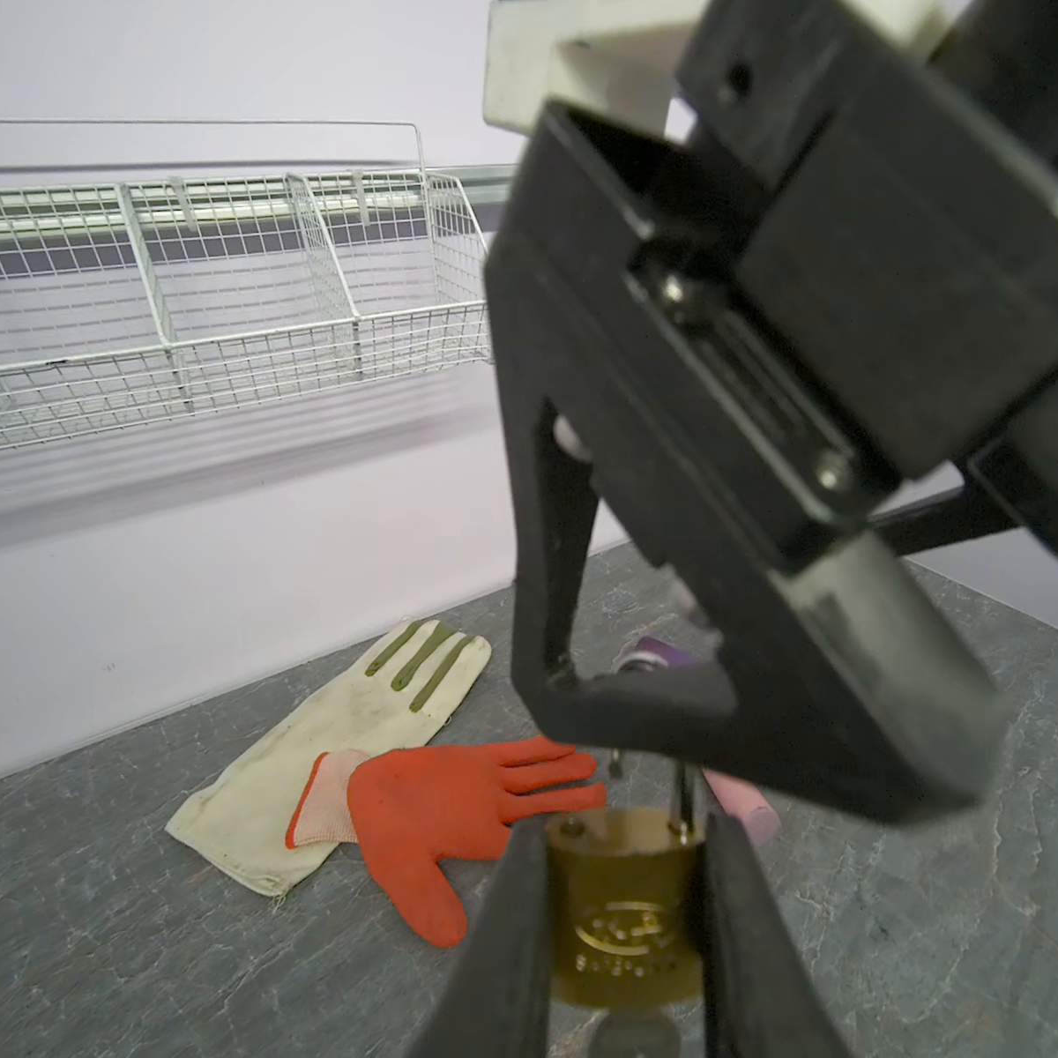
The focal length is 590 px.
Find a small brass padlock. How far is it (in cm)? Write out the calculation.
Pixel: (624, 853)
Edges: (624, 810), (629, 1007)
Span in the image = √((629 - 624)² + (1007 - 810)²) = 197 px
Physical span ≈ 2.6 cm
Depth = focal length × physical span / span in the image = 590 × 2.6 / 197 = 7.8 cm
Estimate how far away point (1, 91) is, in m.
0.383
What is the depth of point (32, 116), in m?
0.392
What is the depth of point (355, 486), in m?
0.599
